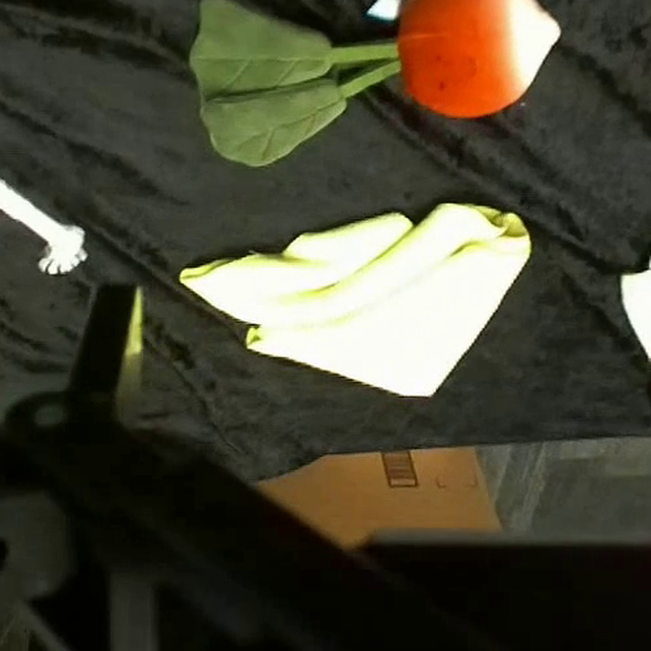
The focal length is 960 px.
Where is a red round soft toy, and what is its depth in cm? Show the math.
Location: (474, 34)
Edges: (403, 2), (533, 78)
Size in pixels = sqrt((533 - 403)^2 + (78 - 2)^2) = 151 px
Actual size ≈ 7.9 cm
Depth = focal length * actual size / size in pixels = 960 * 7.9 / 151 = 50.2 cm
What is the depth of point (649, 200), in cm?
62.5
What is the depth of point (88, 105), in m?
0.571
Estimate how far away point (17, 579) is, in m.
0.115
